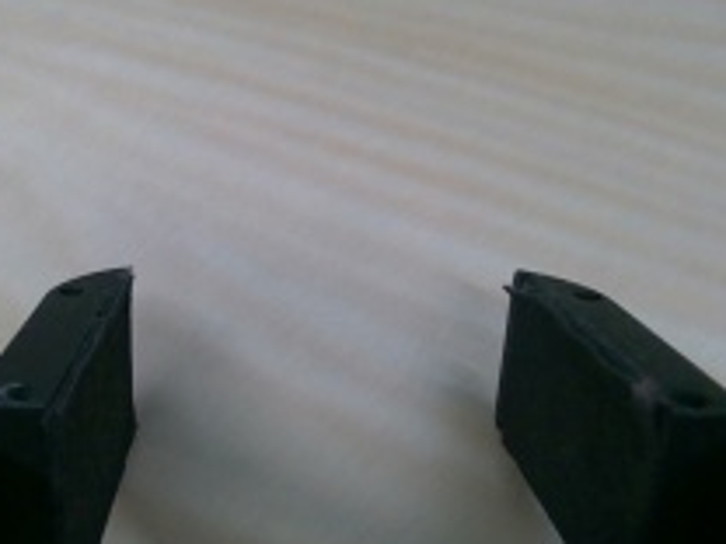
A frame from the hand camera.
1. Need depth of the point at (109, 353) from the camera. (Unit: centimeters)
around 7.8 cm
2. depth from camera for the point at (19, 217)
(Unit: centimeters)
around 11.7 cm
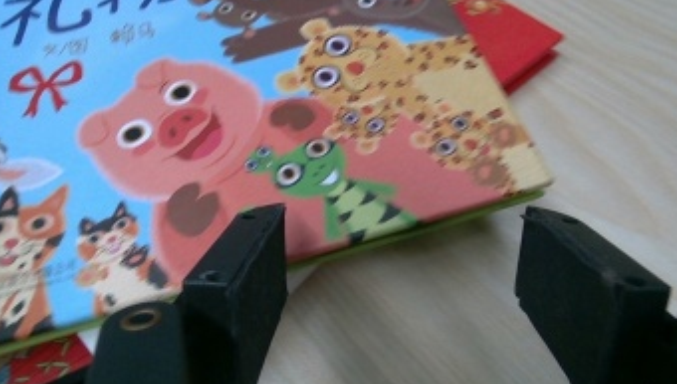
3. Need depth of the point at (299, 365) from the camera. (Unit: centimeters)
around 12.1 cm
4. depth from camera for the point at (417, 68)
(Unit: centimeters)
around 12.5 cm
